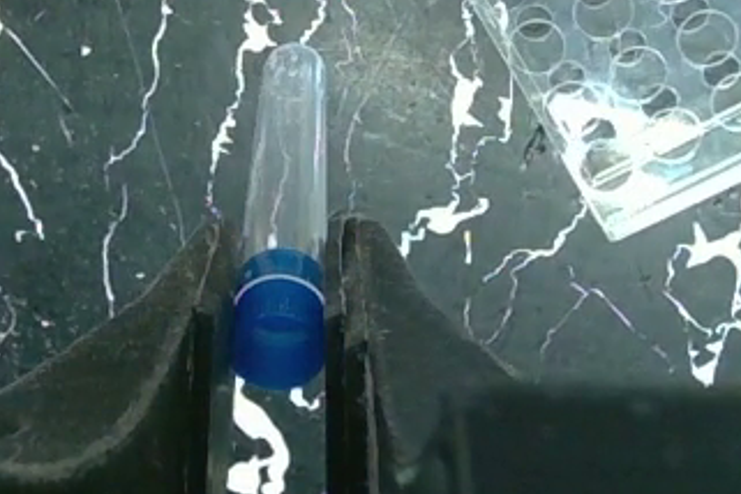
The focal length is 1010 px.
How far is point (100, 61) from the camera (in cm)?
31.5
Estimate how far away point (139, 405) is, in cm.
7.8
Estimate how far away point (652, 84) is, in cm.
28.6
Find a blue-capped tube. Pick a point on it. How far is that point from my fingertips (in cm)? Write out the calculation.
Where the fingertips would meet: pixel (287, 239), depth: about 14.9 cm
Blue-capped tube: pixel (278, 298), depth: about 12.3 cm
Ahead = object depth - fingertip depth = 12.3 - 14.9 = -2.6 cm
Right of the fingertips: about 0.0 cm
Down from the fingertips: about 0.4 cm
Straight-line distance = sqrt(ahead^2 + right^2 + down^2) = sqrt((-2.6)^2 + 0.0^2 + 0.4^2) = 2.6 cm
